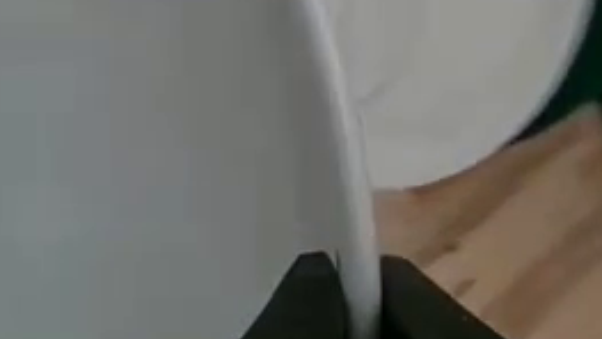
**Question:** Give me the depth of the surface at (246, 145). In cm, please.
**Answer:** 12.9 cm

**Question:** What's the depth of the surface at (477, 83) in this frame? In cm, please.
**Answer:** 39.1 cm

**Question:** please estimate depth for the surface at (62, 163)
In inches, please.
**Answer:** 6.3 in

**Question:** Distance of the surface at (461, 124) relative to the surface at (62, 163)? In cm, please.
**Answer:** 27.4 cm

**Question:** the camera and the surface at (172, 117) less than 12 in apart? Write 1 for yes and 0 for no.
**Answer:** 1

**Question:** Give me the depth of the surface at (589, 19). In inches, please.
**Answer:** 15.3 in

